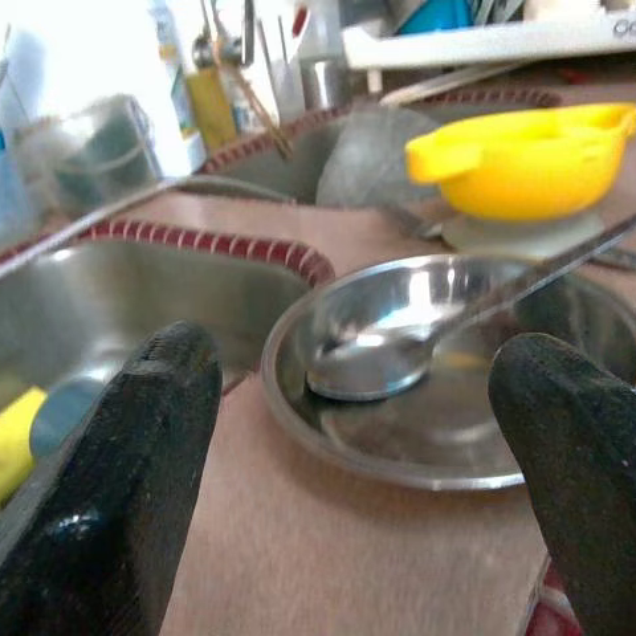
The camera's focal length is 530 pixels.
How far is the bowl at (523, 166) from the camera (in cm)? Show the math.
Real size ≈ 11.4 cm
Edge pixels: (410, 176), (621, 158)
Apparent size = √((621 − 410)² + (176 − 158)²) = 212 px
Depth = focal length × real size / apparent size = 530 × 11.4 / 212 = 28.5 cm
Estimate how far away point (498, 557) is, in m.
0.160
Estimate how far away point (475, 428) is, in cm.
20.9
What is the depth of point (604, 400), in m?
0.074
